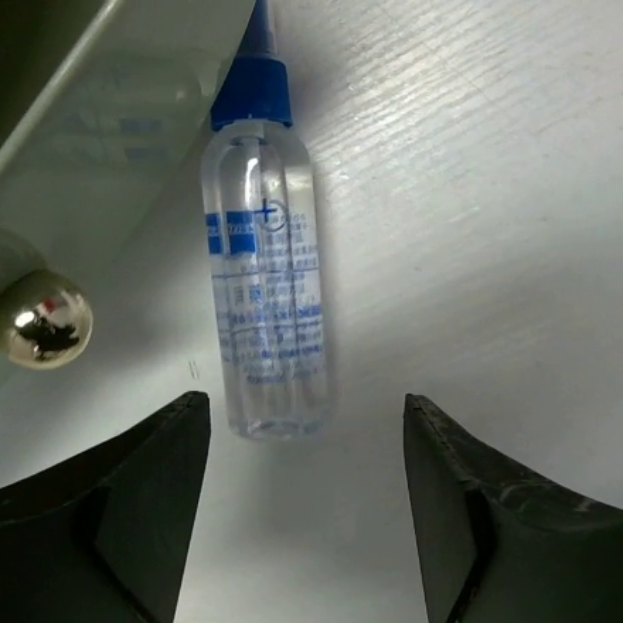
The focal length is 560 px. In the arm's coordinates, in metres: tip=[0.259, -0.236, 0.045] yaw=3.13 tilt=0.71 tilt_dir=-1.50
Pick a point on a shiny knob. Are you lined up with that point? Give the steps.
Shiny knob: at (38, 319)
Where the gripper would land if lowered straight down: (313, 380)
Gap right in the picture ~ -0.057 m
Gap up in the picture ~ 0.026 m
Picture right, in the arm's axes = (cos(yaw), sin(yaw)) = (cos(3.13), sin(3.13)) = (-1.000, 0.012)
Picture up, in the arm's axes = (-sin(yaw), cos(yaw)) = (-0.012, -1.000)
Move = gap right * picture right + gap up * picture up = -0.057 * (-1.000, 0.012) + 0.026 * (-0.012, -1.000) = (0.057, -0.027) m
Target = tip + move = (0.259, -0.236) + (0.057, -0.027) = (0.316, -0.263) m
Length of the move = sqrt(0.057**2 + (-0.027)**2) = 0.063 m
Lined up (within 0.02 m)? 0.063 >= 0.02, so no
